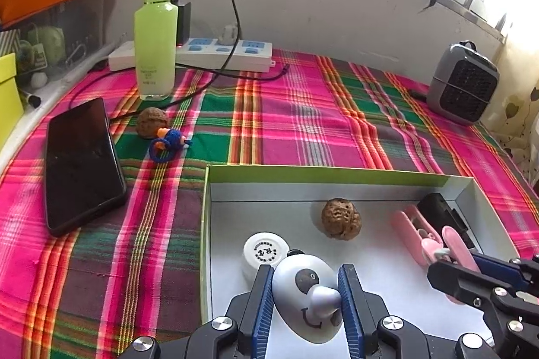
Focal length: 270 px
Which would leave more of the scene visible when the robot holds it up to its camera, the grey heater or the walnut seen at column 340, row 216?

The walnut.

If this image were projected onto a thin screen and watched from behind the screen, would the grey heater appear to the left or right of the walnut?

Left.

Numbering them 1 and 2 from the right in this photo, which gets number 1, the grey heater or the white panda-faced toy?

The grey heater.

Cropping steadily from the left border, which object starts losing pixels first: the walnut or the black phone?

The black phone.

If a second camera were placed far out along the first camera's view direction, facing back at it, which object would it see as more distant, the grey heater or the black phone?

The black phone.

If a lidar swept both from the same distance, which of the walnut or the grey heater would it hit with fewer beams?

The walnut.

